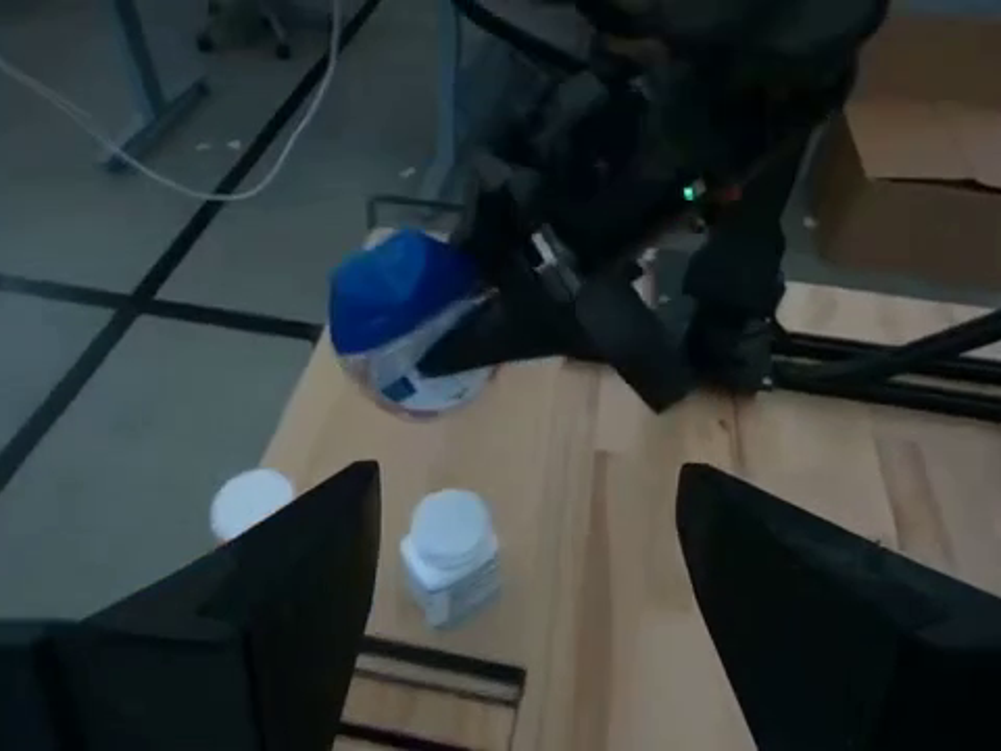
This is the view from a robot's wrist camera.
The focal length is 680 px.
The estimated width of the white bottle located at x=449, y=545 is 4.9 centimeters.
